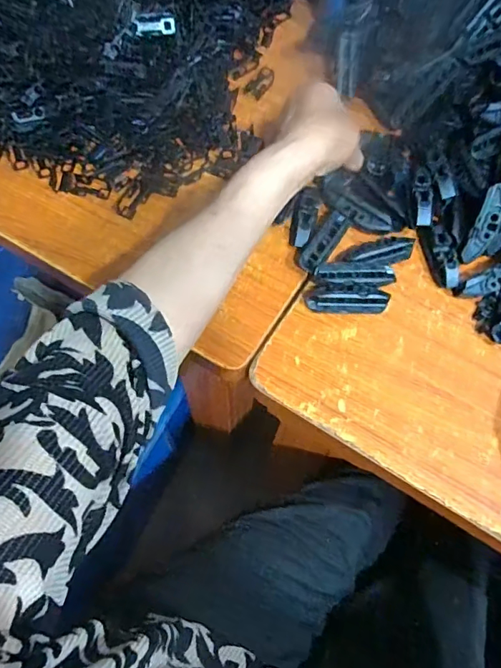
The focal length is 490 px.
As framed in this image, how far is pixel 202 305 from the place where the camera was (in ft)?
1.109

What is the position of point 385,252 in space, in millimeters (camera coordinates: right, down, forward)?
(122, -74, 453)

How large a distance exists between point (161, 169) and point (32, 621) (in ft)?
1.406

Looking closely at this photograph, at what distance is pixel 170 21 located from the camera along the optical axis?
0.534 meters

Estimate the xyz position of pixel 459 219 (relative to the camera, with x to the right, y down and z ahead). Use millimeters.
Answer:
(201, -110, 483)

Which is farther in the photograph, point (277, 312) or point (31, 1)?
point (31, 1)

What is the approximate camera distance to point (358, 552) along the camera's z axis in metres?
0.512

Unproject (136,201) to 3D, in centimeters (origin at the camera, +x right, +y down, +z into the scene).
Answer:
(-11.5, -13.4, 49.5)

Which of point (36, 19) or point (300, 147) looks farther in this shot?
point (36, 19)

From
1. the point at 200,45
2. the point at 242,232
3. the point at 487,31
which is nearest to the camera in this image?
the point at 242,232

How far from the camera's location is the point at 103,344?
29.3cm

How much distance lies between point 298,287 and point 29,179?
298mm

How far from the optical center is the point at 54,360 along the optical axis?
0.920 feet

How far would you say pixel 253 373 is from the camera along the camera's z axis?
41.2 centimetres

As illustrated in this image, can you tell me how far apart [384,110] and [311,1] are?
0.242 metres

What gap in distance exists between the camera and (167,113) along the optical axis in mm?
517

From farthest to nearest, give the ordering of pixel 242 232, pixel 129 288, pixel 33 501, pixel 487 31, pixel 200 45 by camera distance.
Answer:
1. pixel 200 45
2. pixel 487 31
3. pixel 242 232
4. pixel 129 288
5. pixel 33 501

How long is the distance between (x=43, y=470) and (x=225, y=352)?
220 millimetres

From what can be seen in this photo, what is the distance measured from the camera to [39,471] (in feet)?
0.706

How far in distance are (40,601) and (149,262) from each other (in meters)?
0.208

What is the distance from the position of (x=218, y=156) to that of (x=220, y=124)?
36 millimetres

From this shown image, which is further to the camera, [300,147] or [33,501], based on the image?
[300,147]

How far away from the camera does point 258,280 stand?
17.94 inches
